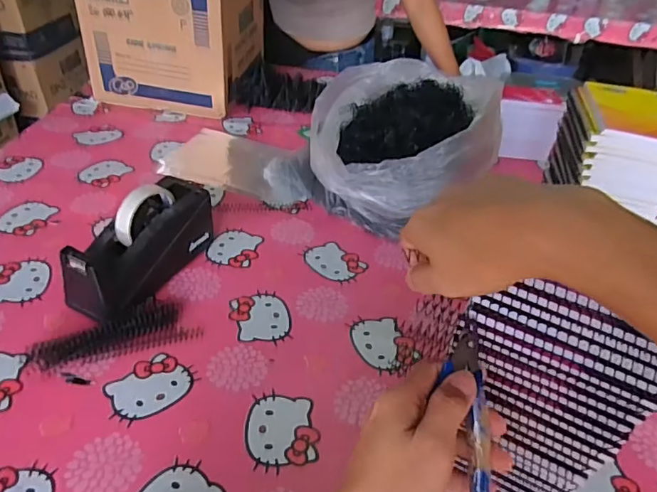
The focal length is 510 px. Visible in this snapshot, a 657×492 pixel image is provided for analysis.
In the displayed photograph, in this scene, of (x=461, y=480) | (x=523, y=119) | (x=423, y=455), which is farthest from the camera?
(x=523, y=119)

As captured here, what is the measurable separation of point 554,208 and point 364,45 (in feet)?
4.131

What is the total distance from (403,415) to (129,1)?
977 millimetres

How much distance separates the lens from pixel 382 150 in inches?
30.49

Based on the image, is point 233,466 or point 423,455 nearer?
point 423,455

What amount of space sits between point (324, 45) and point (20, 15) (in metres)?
1.704

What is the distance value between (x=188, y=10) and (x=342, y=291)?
63.5cm

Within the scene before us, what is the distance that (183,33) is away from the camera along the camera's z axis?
98.9cm

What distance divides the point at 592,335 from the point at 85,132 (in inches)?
38.12

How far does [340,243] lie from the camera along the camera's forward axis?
780 millimetres

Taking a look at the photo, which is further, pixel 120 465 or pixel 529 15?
pixel 529 15

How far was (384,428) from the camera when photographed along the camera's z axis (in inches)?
11.49

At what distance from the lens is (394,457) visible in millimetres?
279

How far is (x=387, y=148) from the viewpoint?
77.0cm

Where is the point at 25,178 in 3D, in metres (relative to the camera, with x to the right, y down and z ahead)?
(-0.514, -0.114, 0.872)

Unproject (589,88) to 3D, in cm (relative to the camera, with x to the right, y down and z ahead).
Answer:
(29.5, -17.9, 58.1)

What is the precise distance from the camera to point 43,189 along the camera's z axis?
85.2cm

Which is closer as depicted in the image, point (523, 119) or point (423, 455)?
point (423, 455)

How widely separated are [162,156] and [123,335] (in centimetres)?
45.2

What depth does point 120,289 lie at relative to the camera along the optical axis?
603mm

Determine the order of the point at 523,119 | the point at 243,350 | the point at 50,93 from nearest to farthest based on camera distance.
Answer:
the point at 243,350
the point at 523,119
the point at 50,93

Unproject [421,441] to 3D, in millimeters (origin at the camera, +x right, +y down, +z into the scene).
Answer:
(51, 108, 282)

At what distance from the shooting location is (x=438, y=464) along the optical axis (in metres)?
0.277
